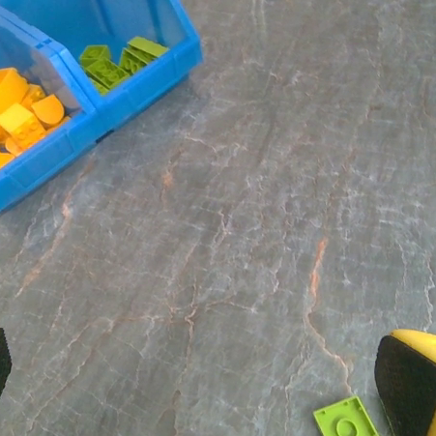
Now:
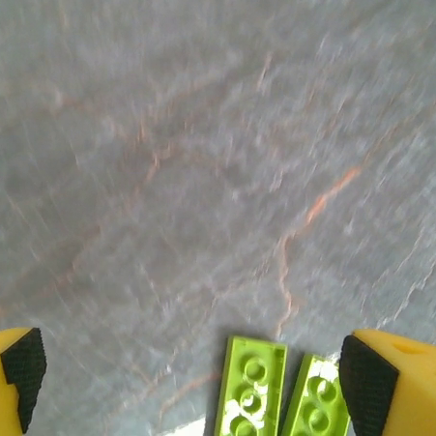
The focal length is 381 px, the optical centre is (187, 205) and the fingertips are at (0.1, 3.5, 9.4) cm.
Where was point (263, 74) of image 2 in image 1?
[223, 224]
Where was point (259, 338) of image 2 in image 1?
[335, 402]
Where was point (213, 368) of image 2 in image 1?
out of view
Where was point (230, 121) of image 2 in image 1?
[221, 265]
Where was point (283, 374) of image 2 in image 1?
[370, 419]
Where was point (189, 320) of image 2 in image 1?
[278, 420]
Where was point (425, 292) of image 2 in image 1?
out of view
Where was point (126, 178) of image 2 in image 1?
[177, 345]
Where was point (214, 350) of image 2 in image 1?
[311, 433]
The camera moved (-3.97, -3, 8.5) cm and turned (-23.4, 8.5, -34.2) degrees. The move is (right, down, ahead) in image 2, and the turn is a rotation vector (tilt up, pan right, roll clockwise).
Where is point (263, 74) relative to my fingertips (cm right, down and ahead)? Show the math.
Match in image 1: (223, 224)
Lens distortion: small
With the camera's turn undone = (223, 224) rotated by (23.4, -8.5, 34.2) degrees = (199, 73)
Disparity in x = 199 - 263 = -64 px
Pixels from centre = 199 - 187 = 12 px
Depth = (focal length · move right - pixels from centre · move ahead) / disparity = (381 · (-3.97) - 12 · 8.5) / (-64) = (-1512.57 - 102) / (-64) = -1614.57 / (-64) = 25.2 cm
Right of the camera = (x - centre x) · depth / focal length = (263 - 187) · 25.2 / 381 = 5.0 cm
Down from the camera = (y - centre y) · depth / focal length = (74 - 205) · 25.2 / 381 = -8.7 cm
From the fingertips = (right, down, depth) - fingertips = (5.0, -8.7, 25.2) - (0.1, 3.5, 9.4) = (4.9, -12.2, 15.8) cm
Would the fingertips close on that exact spot? no
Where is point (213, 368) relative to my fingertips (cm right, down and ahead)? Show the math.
Match in image 1: out of view, so can't triangulate
Depth by eye ≈ 21.4 cm
Right of the camera = (x - centre x) · depth / focal length = (213 - 187) · 21.4 / 381 = 1.5 cm
Down from the camera = (y - centre y) · depth / focal length = (368 - 205) · 21.4 / 381 = 9.2 cm
From the fingertips = (right, down, depth) - fingertips = (1.5, 9.2, 21.4) - (0.1, 3.5, 9.4) = (1.4, 5.7, 12.0) cm
Would the fingertips close on that exact spot? no
